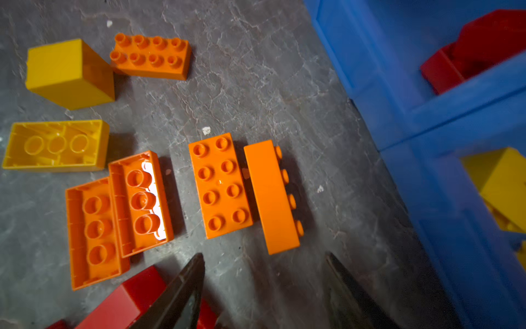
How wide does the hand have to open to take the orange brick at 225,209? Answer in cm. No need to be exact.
3 centimeters

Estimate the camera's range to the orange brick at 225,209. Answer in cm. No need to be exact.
13 centimeters

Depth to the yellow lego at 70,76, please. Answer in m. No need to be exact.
0.13 meters

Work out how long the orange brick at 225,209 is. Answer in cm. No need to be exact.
6 centimeters

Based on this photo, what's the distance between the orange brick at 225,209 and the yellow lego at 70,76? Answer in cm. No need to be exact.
14 centimeters

